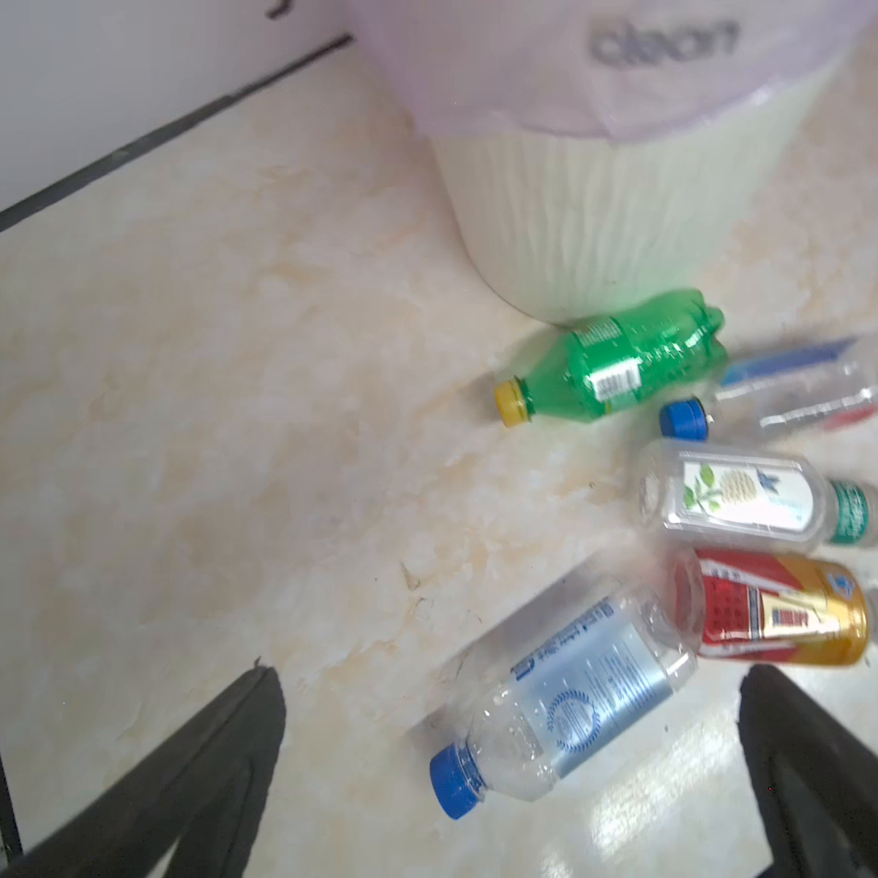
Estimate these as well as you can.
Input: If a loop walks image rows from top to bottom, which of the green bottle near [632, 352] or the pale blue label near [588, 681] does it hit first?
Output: The green bottle
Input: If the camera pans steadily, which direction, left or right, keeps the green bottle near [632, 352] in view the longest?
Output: Right
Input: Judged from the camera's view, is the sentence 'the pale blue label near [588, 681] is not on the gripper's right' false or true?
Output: False
